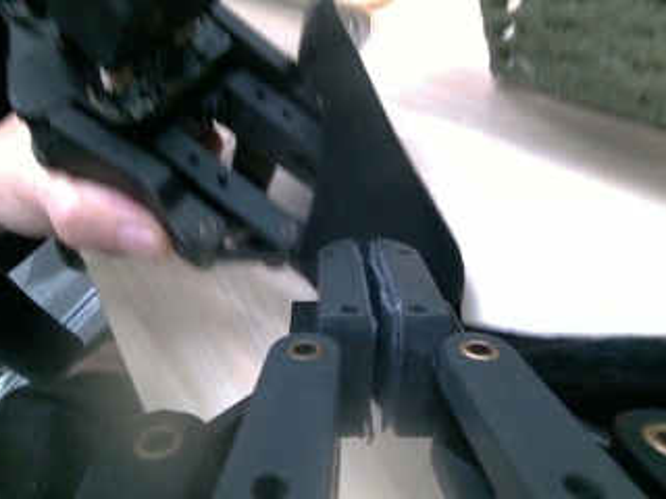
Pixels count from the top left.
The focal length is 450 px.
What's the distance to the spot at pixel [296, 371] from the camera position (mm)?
Close to 65 mm.
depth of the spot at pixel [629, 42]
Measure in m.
Approximately 0.138 m.
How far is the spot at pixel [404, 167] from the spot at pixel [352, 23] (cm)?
Close to 16.7 cm.
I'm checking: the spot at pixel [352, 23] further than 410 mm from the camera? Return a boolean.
false
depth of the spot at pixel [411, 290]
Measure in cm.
The depth is 8.4 cm.
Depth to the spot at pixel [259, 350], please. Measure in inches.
6.8 in or so.
